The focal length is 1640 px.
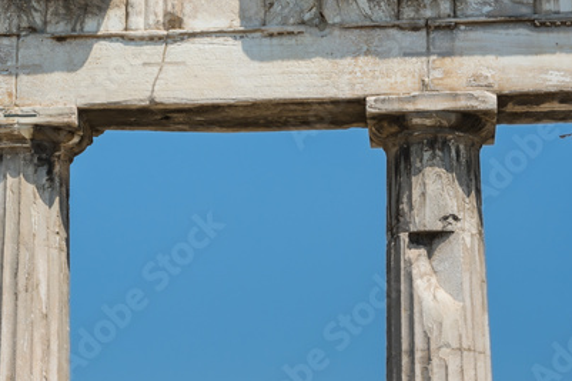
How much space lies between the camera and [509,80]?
14632 mm

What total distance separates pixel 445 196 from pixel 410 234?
18.2 inches

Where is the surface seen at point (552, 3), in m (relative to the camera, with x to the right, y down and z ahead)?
(2.39, -1.68, 14.81)

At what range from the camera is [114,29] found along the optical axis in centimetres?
1500

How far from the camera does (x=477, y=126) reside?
48.2 feet

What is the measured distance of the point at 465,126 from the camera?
48.0ft

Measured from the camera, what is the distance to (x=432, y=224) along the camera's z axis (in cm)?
1440

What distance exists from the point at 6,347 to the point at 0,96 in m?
2.30

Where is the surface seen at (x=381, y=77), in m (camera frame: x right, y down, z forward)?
(0.85, -1.01, 14.68)

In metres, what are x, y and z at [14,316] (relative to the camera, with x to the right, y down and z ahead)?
(-2.39, 1.11, 14.48)

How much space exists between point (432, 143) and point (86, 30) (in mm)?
3332

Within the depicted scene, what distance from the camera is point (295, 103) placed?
14718 mm

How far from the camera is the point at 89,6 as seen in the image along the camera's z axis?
49.4 ft

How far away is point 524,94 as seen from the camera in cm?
1464

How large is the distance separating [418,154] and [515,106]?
1.06m

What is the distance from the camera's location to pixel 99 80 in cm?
1488

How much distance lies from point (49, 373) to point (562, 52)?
17.6 ft

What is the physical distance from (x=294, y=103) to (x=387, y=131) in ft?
2.84
